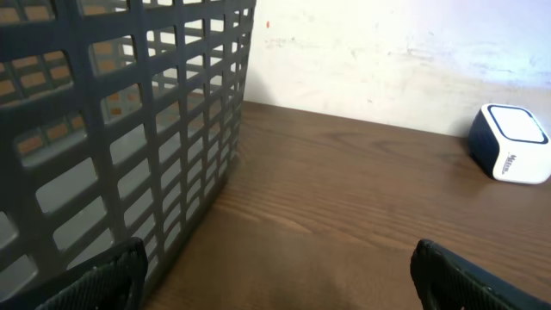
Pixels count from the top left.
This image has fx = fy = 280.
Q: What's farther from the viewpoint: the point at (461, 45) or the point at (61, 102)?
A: point at (461, 45)
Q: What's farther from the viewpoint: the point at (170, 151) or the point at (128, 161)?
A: point at (170, 151)
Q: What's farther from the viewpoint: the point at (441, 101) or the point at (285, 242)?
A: point at (441, 101)
